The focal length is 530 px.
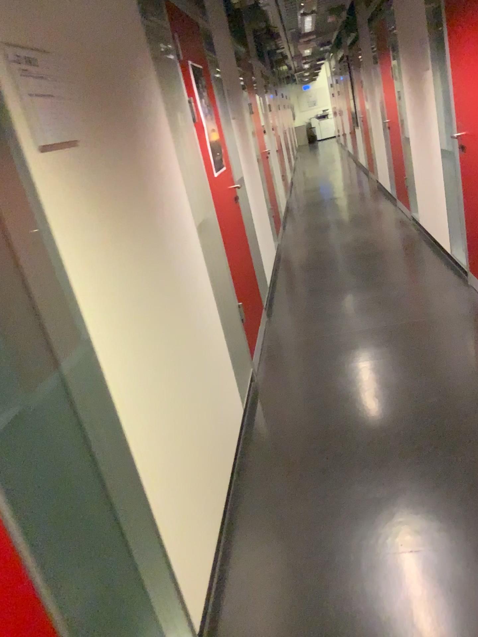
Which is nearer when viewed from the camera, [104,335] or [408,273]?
[104,335]

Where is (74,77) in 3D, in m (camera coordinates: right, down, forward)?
(-0.42, -0.61, 1.38)

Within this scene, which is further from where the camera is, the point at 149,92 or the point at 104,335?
the point at 149,92

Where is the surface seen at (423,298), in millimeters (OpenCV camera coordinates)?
(1321, -92, 3770)

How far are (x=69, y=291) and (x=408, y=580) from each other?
136 centimetres

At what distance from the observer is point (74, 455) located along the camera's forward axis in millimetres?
1235

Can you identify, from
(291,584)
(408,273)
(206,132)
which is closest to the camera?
(291,584)

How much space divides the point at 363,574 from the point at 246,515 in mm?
542

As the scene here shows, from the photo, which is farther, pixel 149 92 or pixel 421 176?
pixel 421 176

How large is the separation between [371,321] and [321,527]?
1.92m

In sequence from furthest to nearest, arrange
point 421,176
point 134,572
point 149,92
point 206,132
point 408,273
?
point 421,176 > point 408,273 > point 206,132 > point 149,92 > point 134,572

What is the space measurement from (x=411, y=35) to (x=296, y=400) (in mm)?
3324

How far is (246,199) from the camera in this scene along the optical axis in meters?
4.07

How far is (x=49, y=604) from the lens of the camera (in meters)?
0.91

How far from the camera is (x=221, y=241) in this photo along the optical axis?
3020 millimetres

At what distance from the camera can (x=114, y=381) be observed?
133 centimetres

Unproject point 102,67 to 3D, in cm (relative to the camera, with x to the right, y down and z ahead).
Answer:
(-41, -73, 158)

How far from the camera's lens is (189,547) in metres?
1.64

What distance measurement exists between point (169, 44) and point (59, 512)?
205 centimetres

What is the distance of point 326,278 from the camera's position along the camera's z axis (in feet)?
15.4

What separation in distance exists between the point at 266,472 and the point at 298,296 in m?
2.30

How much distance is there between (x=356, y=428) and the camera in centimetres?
250

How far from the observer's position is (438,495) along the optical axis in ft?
6.46
